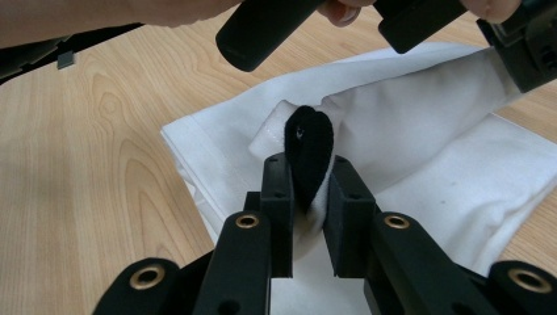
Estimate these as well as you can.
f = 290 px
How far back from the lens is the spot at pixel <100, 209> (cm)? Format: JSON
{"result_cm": 19.6}
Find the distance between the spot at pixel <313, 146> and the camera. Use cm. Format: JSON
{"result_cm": 9.5}
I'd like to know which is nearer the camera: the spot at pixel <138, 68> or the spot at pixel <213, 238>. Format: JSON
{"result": "spot at pixel <213, 238>"}
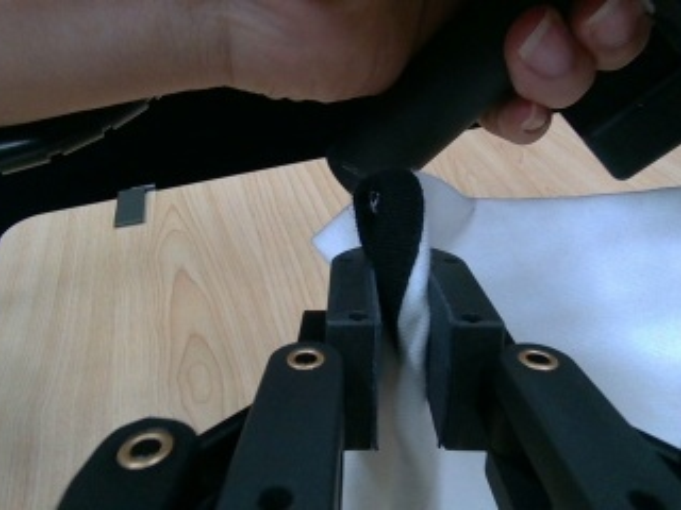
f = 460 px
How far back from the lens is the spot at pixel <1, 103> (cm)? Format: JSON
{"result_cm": 6.3}
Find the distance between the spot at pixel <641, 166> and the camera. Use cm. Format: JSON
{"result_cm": 9.2}
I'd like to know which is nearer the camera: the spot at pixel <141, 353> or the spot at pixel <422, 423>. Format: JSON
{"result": "spot at pixel <422, 423>"}
